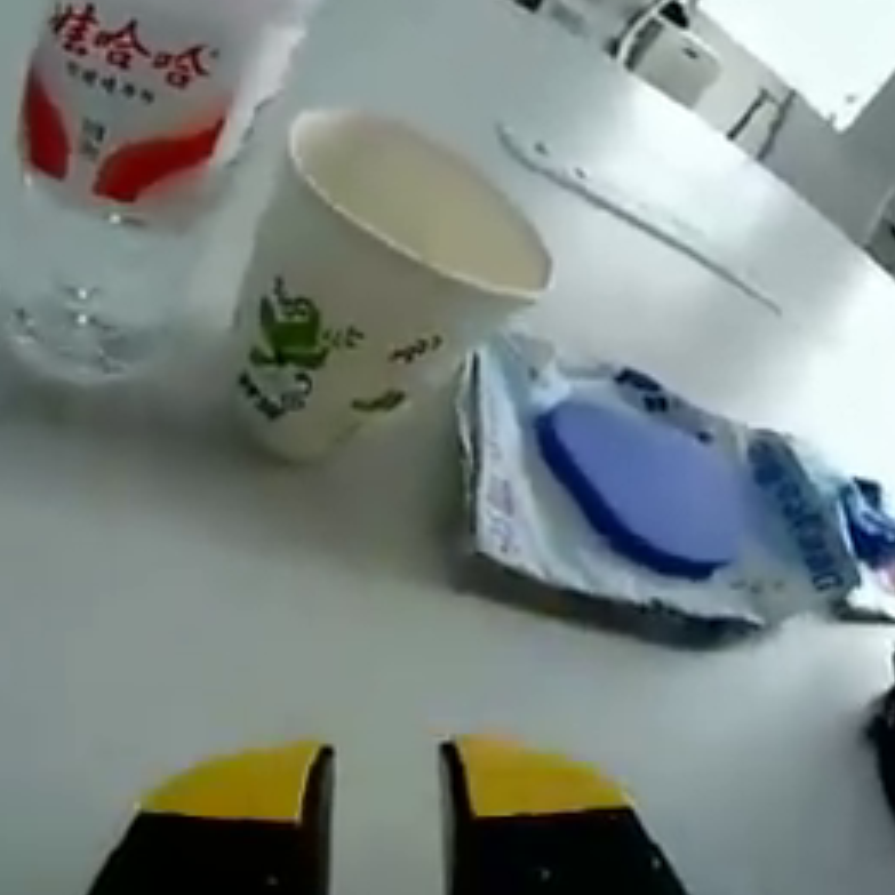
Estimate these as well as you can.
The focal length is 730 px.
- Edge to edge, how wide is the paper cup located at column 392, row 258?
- Probably around 61 millimetres.
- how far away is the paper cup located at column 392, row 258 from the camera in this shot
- Around 149 millimetres.
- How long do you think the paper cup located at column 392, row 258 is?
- 87 millimetres or so.
